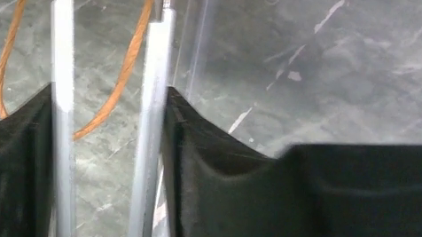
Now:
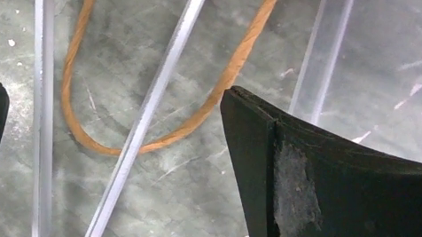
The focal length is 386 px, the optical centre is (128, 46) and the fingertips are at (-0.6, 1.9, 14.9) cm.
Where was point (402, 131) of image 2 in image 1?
[274, 104]
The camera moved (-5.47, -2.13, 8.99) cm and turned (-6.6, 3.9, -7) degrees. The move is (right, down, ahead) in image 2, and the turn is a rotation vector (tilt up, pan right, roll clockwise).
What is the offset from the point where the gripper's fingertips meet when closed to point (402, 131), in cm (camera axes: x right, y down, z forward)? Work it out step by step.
In image 1: (274, 104)
Lens distortion: small
With the camera's turn undone = (274, 104) rotated by (6.6, -3.9, 7) degrees = (238, 74)
Disparity in x = 238 - 402 = -164 px
Pixels from centre = 238 - 128 = 110 px
Depth = (focal length * move right - pixels from centre * move ahead) / disparity = (386 * (-5.47) - 110 * 8.99) / (-164) = (-2111.42 - 988.9) / (-164) = -3100.32 / (-164) = 18.9 cm
Right of the camera: about 13.6 cm
Down from the camera: about 4.2 cm
Offset = (right, down, depth) - fingertips = (13.6, 4.2, 18.9) - (-0.6, 1.9, 14.9) = (14.2, 2.3, 4.0) cm
If I closed now, would that point be between the fingertips? no
